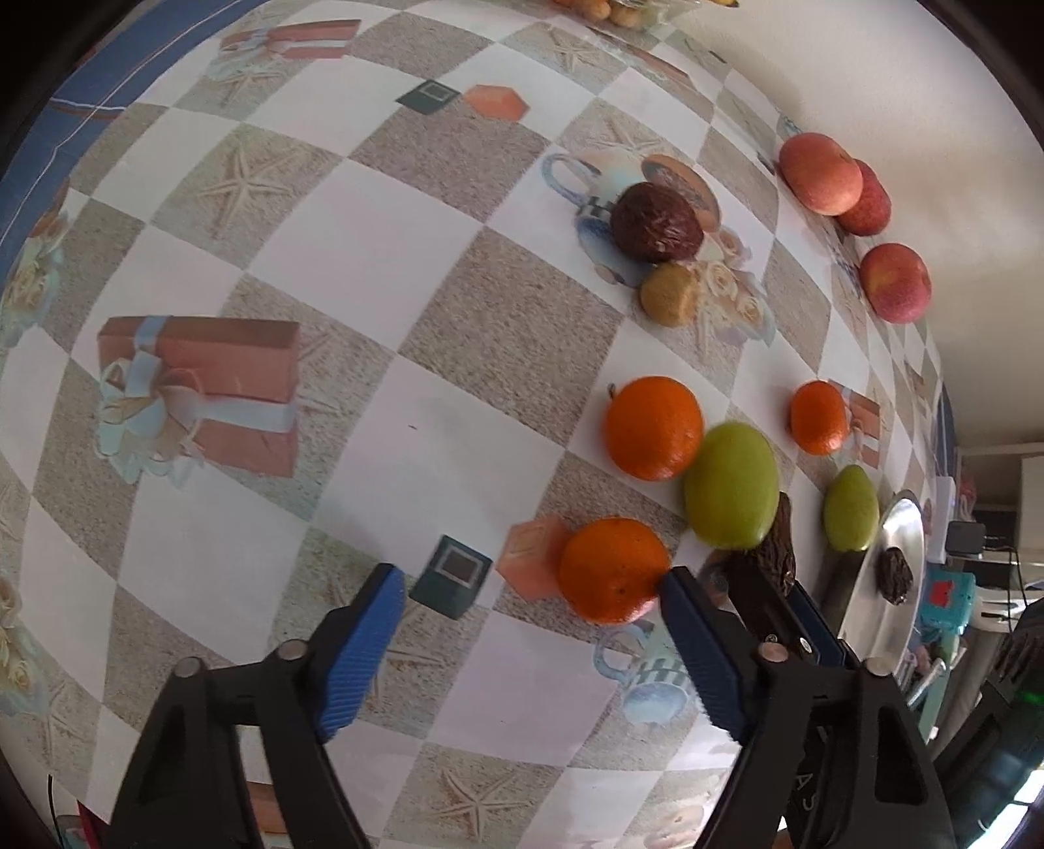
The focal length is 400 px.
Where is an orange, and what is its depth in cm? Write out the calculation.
Position in the image: (614, 564)
Endpoints: (589, 622), (634, 519)
Span in pixels = √((634 - 589)² + (622 - 519)²) = 112 px
Physical span ≈ 3.5 cm
Distance = focal length · physical span / span in pixels = 400 · 3.5 / 112 = 12.5 cm
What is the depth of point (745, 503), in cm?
13.1
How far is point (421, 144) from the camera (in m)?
0.121
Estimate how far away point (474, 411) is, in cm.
12.9
